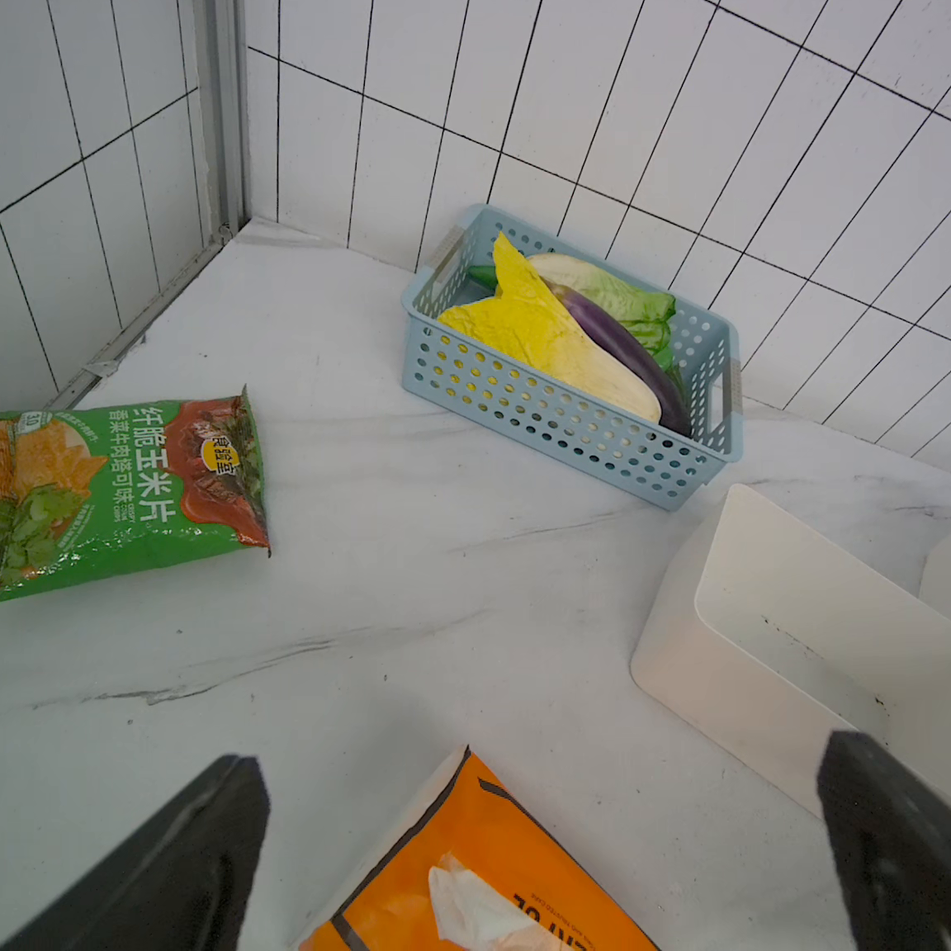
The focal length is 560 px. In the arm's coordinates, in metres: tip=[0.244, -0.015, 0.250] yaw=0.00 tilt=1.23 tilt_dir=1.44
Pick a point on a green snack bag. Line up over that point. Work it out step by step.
Green snack bag: pixel (128, 488)
Spot straight below the gripper: (367, 894)
Gap right in the picture ~ -0.157 m
Gap up in the picture ~ 0.173 m
Picture right, in the arm's axes = (cos(yaw), sin(yaw)) = (cos(0.00), sin(0.00)) = (1.000, 0.000)
Picture up, in the arm's axes = (-sin(yaw), cos(yaw)) = (0.000, 1.000)
Move = gap right * picture right + gap up * picture up = -0.157 * (1.000, 0.000) + 0.173 * (0.000, 1.000) = (-0.157, 0.173) m
Goal = tip + move = (0.244, -0.015) + (-0.157, 0.173) = (0.087, 0.158) m
Distance to move = sqrt((-0.157)**2 + 0.173**2) = 0.234 m
Lined up to begin with (within 0.02 m)? 0.234 >= 0.02, so no
